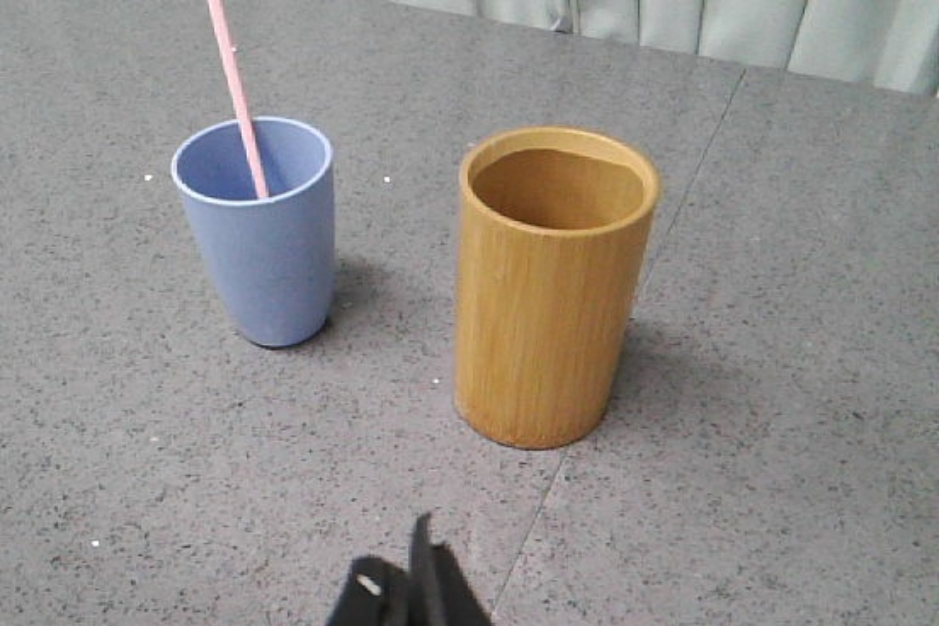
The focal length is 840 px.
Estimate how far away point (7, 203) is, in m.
0.58
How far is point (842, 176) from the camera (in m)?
0.57
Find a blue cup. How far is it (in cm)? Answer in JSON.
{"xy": [267, 247], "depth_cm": 40.5}
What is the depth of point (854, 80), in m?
0.66
